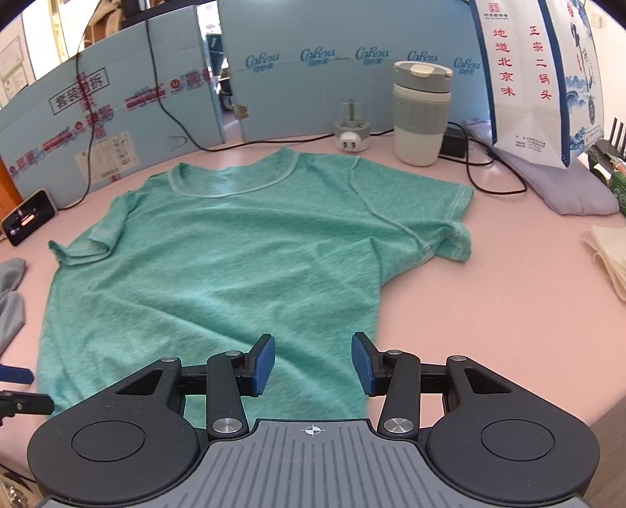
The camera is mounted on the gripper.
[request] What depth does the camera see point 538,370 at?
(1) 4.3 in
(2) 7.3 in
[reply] 2
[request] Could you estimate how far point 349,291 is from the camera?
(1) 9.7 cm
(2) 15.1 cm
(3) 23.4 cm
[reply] 3
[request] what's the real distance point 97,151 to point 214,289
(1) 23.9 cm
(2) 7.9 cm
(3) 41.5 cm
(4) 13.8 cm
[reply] 3
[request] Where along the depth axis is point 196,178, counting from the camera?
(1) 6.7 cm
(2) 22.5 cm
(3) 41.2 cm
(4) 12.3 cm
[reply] 3
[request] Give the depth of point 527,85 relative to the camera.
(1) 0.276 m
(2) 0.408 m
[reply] 1
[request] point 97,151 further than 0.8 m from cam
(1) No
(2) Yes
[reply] 1
